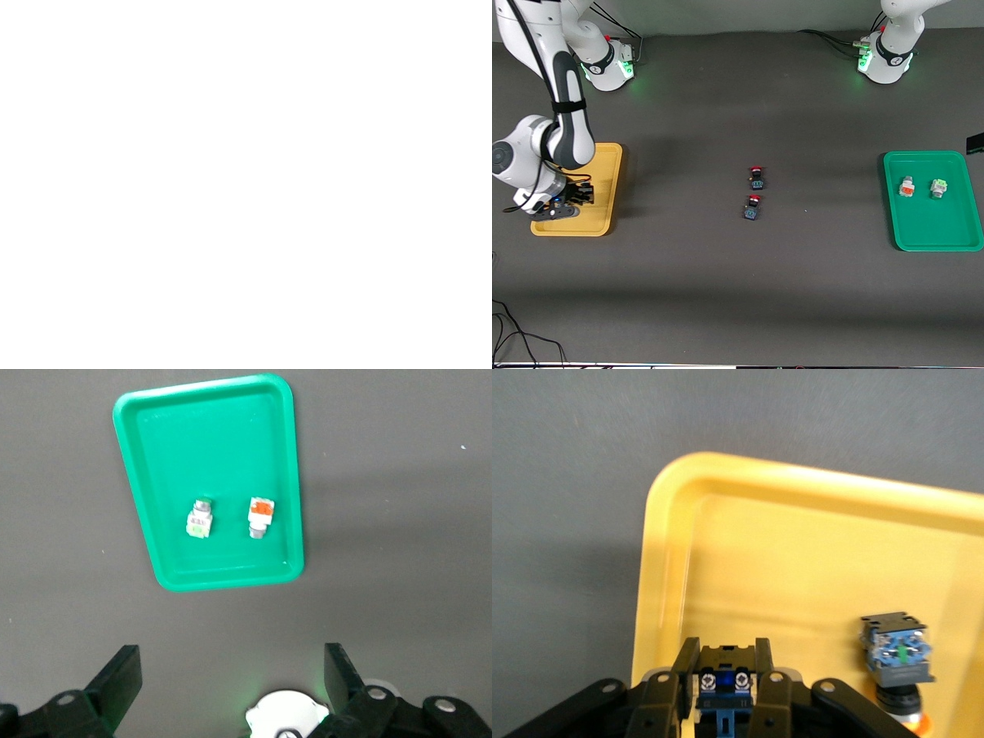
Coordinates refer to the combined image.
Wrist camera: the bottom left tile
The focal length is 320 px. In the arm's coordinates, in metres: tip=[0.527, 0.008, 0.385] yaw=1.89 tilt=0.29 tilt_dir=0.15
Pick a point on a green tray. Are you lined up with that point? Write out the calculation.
Green tray: at (226, 419)
Spot straight below the gripper: (258, 499)
Gap right in the picture: about -0.048 m
Gap up in the picture: about 0.122 m
Picture right, in the arm's axes = (cos(yaw), sin(yaw)) = (cos(1.89), sin(1.89)) = (-0.314, 0.949)
Picture up, in the arm's axes = (-sin(yaw), cos(yaw)) = (-0.949, -0.314)
Move = gap right * picture right + gap up * picture up = -0.048 * (-0.314, 0.949) + 0.122 * (-0.949, -0.314) = (-0.101, -0.084) m
New position = tip + move = (0.527, 0.008) + (-0.101, -0.084) = (0.426, -0.076) m
Distance to move = sqrt((-0.101)^2 + (-0.084)^2) = 0.131 m
Lined up (within 0.02 m)? 0.131 >= 0.02, so no
